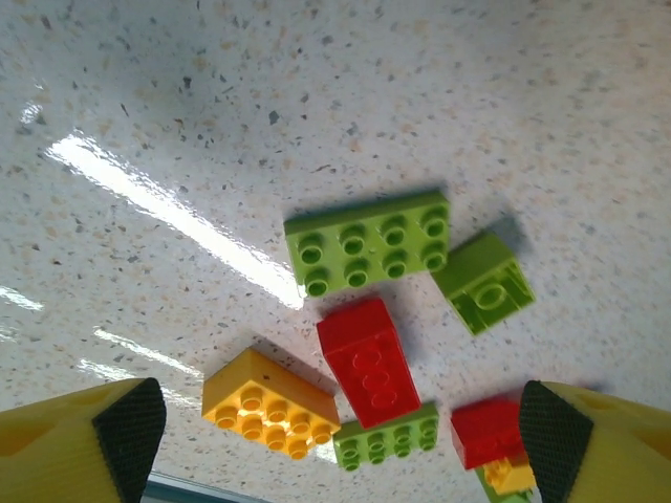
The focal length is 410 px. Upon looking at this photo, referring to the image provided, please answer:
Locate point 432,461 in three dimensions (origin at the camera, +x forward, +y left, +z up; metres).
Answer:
(0.287, -0.069, -0.149)

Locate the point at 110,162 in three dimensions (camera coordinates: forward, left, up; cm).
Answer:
(13.0, 7.2, 2.8)

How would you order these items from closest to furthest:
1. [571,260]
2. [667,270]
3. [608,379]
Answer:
[571,260] < [667,270] < [608,379]

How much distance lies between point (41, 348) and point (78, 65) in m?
0.116

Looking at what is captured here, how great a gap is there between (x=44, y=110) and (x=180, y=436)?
0.169 metres

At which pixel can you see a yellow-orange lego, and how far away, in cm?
[269, 402], 18.3 cm

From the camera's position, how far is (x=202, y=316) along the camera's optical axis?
17.3 cm

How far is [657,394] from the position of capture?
300 millimetres

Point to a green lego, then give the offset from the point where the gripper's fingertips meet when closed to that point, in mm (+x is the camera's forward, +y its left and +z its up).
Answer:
(369,243), offset (64, -12, 37)

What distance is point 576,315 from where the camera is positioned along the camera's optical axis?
22.7 cm

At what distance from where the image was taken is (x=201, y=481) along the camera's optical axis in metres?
0.242

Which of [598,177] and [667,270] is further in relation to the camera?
[667,270]

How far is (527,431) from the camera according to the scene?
90 millimetres

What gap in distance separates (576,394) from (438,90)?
10.3cm

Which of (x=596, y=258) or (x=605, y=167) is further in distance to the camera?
(x=596, y=258)

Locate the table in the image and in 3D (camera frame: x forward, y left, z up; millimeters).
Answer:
(189, 94), at (124, 45, 48)

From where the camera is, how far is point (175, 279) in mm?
160

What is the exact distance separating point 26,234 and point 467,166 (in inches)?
6.31

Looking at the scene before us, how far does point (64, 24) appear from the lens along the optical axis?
0.355 feet

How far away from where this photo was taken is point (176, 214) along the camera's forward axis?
0.475 feet

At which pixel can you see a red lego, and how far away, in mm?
(369,362), 178 mm
